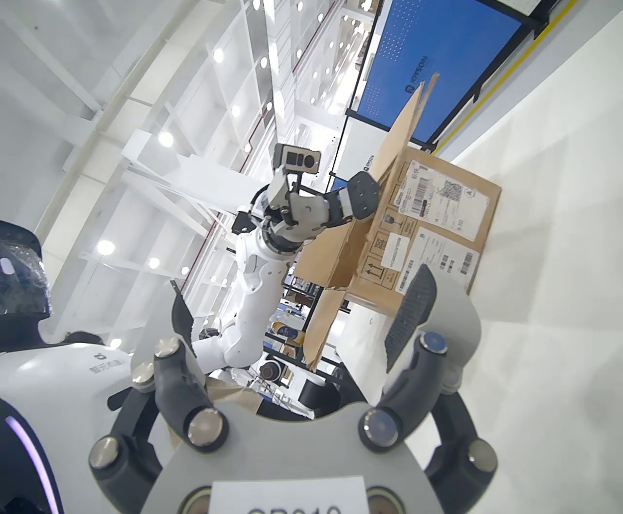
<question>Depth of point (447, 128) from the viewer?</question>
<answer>102.9in</answer>
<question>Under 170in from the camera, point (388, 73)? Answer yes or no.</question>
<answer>Yes</answer>
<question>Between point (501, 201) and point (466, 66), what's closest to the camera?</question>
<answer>Point (501, 201)</answer>
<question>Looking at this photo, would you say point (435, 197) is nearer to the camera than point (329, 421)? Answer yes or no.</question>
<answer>No</answer>
